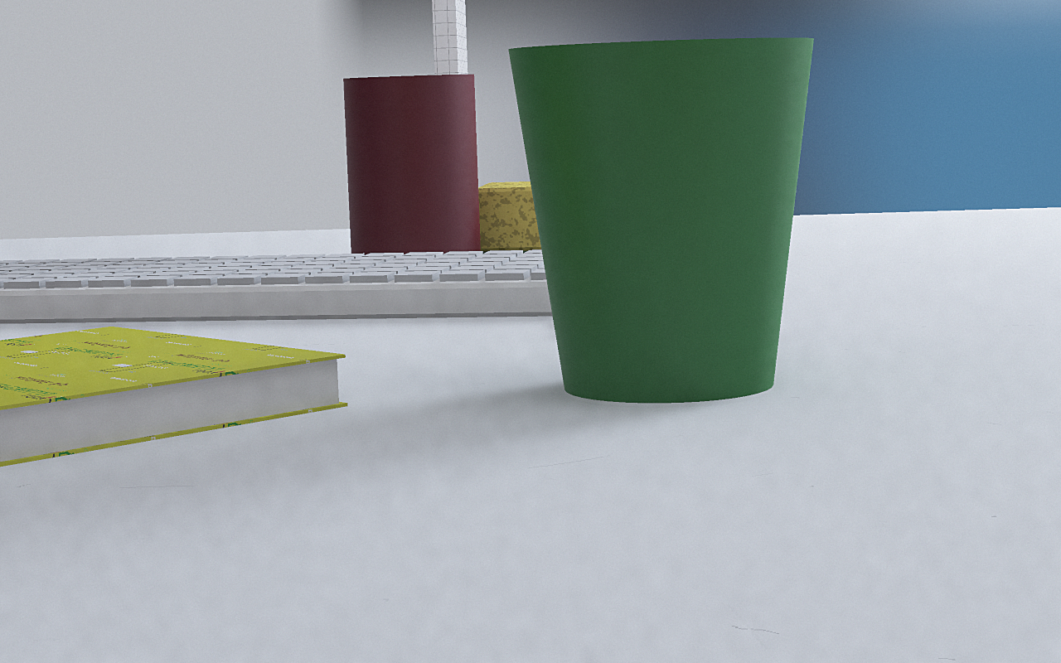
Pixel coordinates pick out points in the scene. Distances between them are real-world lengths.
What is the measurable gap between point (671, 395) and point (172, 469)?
150mm

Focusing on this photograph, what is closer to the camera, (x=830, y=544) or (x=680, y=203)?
(x=830, y=544)

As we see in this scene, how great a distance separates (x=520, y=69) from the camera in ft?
1.820

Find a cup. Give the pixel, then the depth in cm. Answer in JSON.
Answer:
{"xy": [665, 208], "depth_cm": 53.5}

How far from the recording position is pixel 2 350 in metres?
0.598

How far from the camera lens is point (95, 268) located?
0.875m

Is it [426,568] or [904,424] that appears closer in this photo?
[426,568]

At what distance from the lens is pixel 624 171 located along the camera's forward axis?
53.5 cm

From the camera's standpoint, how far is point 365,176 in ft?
3.179

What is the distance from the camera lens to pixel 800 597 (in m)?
0.337

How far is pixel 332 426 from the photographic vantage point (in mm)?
530

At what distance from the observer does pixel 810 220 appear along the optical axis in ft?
4.120

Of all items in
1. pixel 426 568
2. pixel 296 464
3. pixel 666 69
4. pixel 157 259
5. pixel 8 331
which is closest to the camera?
pixel 426 568

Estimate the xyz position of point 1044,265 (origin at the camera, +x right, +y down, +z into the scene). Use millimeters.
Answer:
(244, -31, 910)

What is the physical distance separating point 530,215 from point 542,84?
0.473m

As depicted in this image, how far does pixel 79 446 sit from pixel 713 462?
168mm

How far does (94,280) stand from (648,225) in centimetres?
34.9

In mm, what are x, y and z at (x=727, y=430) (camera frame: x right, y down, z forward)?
(52, 26, 503)
